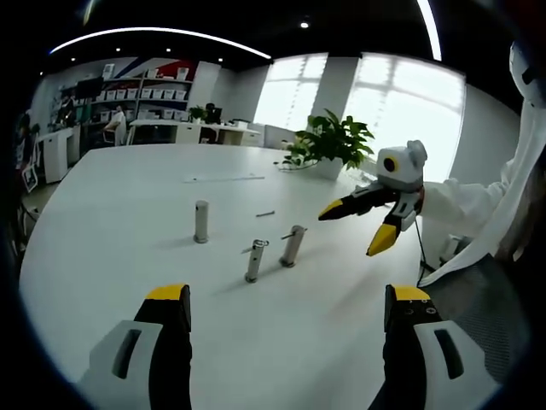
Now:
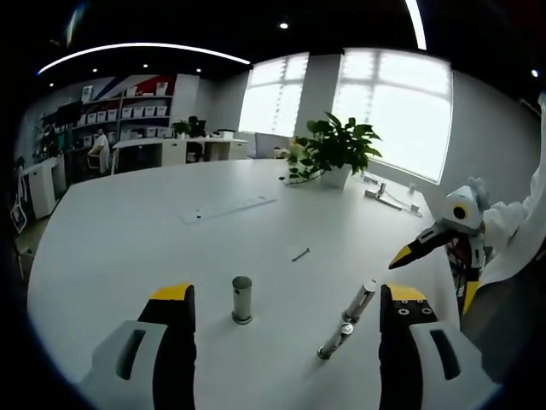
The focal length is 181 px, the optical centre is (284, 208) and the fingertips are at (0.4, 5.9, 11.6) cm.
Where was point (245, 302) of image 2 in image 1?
[202, 225]
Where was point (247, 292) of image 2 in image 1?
[204, 213]
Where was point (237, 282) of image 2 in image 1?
[199, 205]
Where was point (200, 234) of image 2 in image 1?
[192, 192]
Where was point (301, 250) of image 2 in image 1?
[267, 211]
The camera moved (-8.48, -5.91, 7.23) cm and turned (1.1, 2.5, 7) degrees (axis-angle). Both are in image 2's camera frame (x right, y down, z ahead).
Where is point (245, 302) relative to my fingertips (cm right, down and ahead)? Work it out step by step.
Match in image 1: (202, 225)
Lens distortion: too large to triangulate
Depth by eye ≈ 16.7 cm
Right of the camera ≈ -4.1 cm
Down from the camera ≈ 9.8 cm
From the fingertips = (right, down, depth) - fingertips = (-4.1, 9.8, 16.7) - (0.4, 5.9, 11.6) = (-4.5, 3.9, 5.1) cm
Between the fingers? no
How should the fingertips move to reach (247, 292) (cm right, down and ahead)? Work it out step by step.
Match in image 1: (204, 213)
Lens distortion: too large to triangulate
Depth by eye ≈ 16.2 cm
Right of the camera ≈ -3.6 cm
Down from the camera ≈ 8.3 cm
From the fingertips = (right, down, depth) - fingertips = (-3.6, 8.3, 16.2) - (0.4, 5.9, 11.6) = (-4.0, 2.4, 4.6) cm
Between the fingers? no
